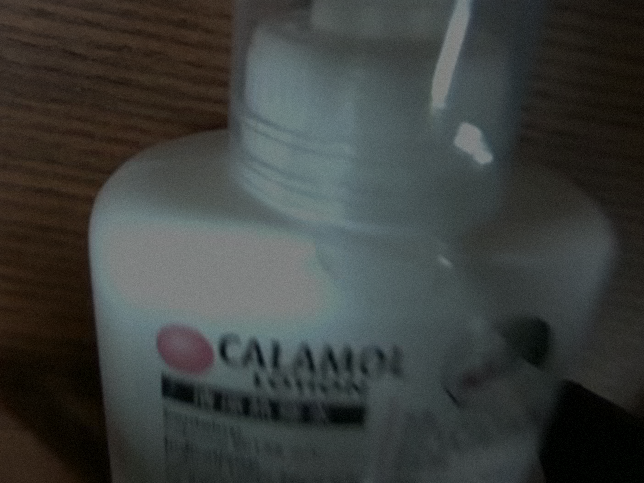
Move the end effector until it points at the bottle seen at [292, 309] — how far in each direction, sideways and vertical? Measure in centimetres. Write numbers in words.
zero centimetres to the right and three centimetres up
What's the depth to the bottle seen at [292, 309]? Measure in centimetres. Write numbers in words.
six centimetres
